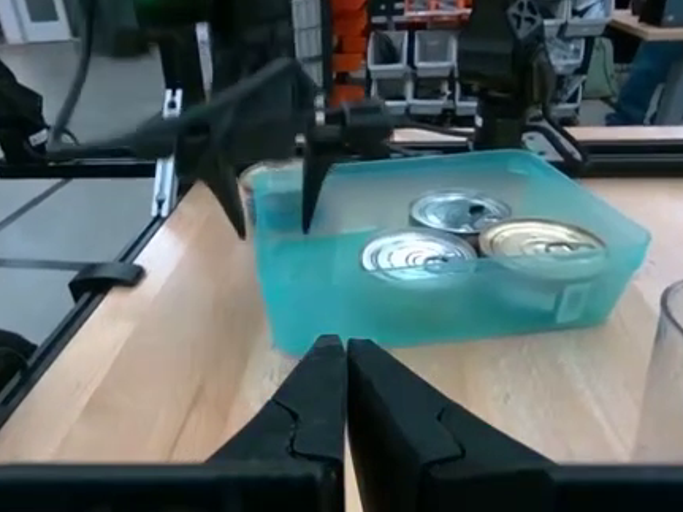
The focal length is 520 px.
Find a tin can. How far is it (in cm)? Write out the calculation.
Position in the image: (550, 252)
Edges: (480, 238), (593, 285)
Apparent size = √((593 − 480)² + (285 − 238)²) = 122 px
Physical size ≈ 7.9 cm
Distance from the camera = focal length × physical size / apparent size = 520 × 7.9 / 122 = 33.7 cm
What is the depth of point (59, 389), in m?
0.334
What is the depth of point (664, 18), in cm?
167.4
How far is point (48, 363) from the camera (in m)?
0.357
